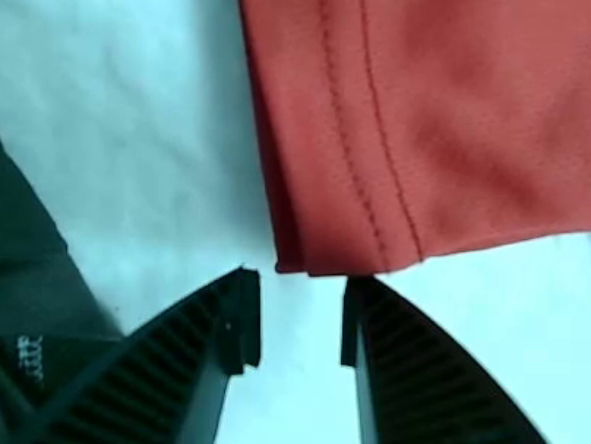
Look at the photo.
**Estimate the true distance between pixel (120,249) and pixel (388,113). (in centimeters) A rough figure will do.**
6cm

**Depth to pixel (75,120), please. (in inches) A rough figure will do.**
5in

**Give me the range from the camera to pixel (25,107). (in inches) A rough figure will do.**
5in

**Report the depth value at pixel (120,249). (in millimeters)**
137mm

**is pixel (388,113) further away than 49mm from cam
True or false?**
True

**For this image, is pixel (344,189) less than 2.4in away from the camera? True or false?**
False

